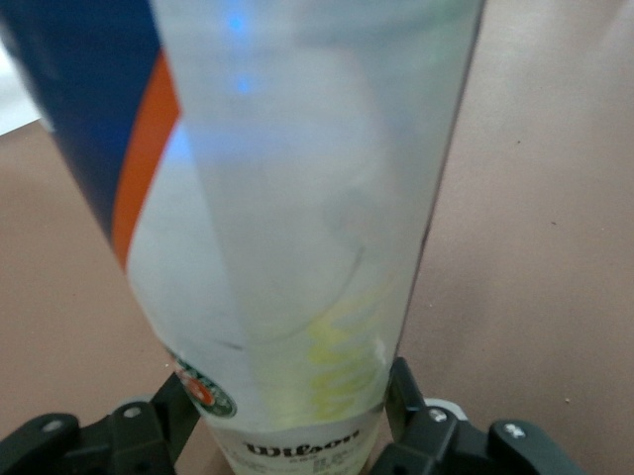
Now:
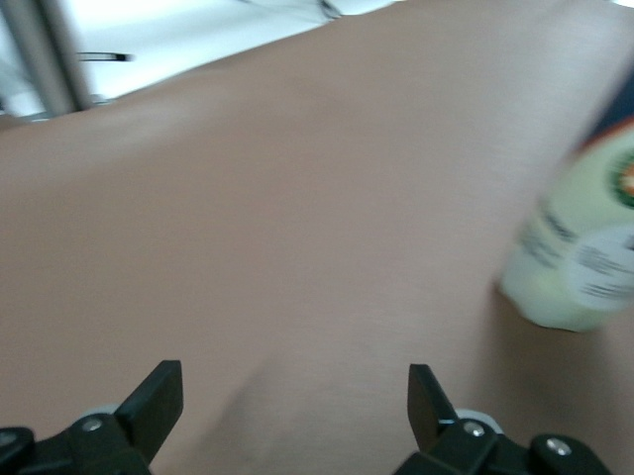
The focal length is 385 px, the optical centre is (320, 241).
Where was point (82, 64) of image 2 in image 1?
out of view
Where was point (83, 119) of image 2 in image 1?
out of view
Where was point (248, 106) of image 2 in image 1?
[5, 192]
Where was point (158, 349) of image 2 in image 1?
out of view
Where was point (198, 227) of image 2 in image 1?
out of view
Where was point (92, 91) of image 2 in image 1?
out of view
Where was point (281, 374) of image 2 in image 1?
out of view
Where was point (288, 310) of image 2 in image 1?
out of view
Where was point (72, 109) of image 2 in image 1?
out of view
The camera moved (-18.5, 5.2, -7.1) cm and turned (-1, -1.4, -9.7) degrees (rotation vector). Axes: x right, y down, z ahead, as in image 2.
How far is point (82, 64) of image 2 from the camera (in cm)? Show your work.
Match in image 1: out of view, so can't triangulate
Depth ≈ 32.8 cm
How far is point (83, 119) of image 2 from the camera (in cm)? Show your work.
Match in image 1: out of view, so can't triangulate
Depth ≈ 36.8 cm
